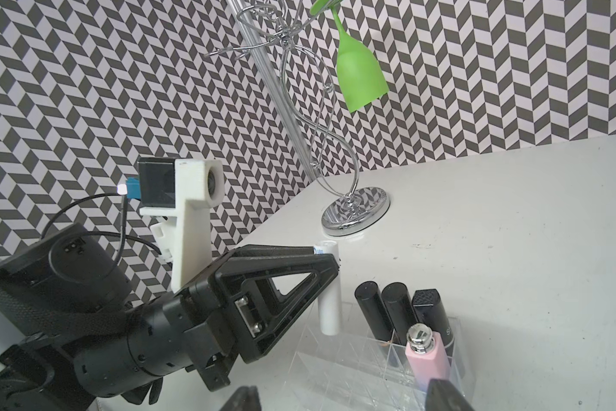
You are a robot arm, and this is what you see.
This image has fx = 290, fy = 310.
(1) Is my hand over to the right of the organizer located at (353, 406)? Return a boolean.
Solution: False
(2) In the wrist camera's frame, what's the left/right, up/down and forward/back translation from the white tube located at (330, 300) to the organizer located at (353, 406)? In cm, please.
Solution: 2.1cm to the right, then 10.3cm down, then 5.2cm forward
